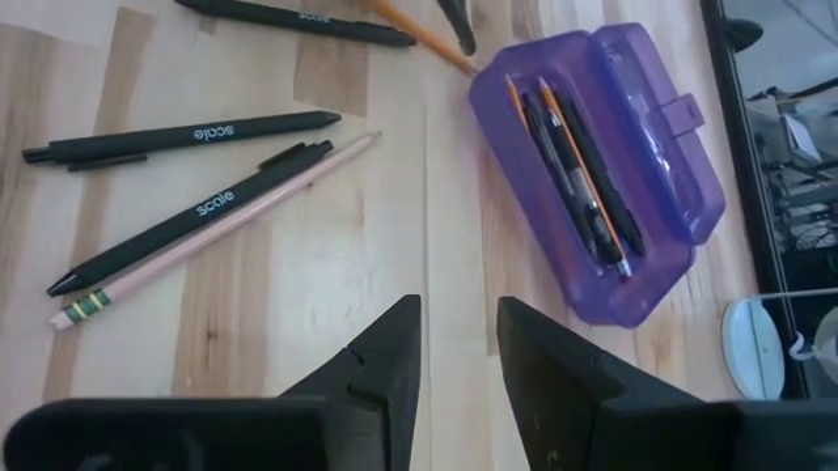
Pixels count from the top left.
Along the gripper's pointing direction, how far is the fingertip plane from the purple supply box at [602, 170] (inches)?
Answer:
10.6 in
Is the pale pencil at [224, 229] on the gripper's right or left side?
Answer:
Left
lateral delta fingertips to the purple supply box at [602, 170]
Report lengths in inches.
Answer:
5.8 in right
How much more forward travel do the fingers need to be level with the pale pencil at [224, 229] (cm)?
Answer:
9.9 cm
